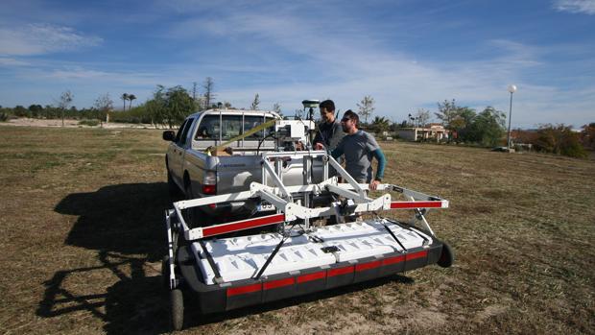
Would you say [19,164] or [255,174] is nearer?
[255,174]

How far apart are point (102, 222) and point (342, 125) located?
14.0ft

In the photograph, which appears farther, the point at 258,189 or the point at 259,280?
the point at 258,189

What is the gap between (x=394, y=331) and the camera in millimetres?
3221

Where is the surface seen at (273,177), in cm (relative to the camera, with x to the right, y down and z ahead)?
(-26, 10, 401)

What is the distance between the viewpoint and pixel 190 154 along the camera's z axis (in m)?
5.53

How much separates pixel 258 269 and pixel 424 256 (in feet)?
5.80

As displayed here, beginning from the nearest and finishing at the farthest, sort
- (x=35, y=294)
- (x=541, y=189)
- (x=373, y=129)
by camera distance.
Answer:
(x=35, y=294) → (x=541, y=189) → (x=373, y=129)

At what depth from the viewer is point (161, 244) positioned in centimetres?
527

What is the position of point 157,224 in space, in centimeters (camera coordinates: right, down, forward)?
(-228, 93, 625)

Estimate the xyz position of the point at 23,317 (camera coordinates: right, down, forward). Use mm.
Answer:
(-2372, 1296, 3305)

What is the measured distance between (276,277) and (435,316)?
1.54 meters

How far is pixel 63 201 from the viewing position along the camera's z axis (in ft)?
25.7

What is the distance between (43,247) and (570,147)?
139 feet

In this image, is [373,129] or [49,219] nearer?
[49,219]

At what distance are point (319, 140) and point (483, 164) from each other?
13.8 m

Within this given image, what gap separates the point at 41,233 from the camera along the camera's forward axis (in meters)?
5.64

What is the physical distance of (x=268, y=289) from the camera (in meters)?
3.10

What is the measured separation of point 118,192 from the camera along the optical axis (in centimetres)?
869

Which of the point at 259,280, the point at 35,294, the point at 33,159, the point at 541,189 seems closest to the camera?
the point at 259,280

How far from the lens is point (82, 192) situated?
28.4ft

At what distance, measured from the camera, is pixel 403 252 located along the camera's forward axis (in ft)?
12.3

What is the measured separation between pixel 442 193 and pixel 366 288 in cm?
637
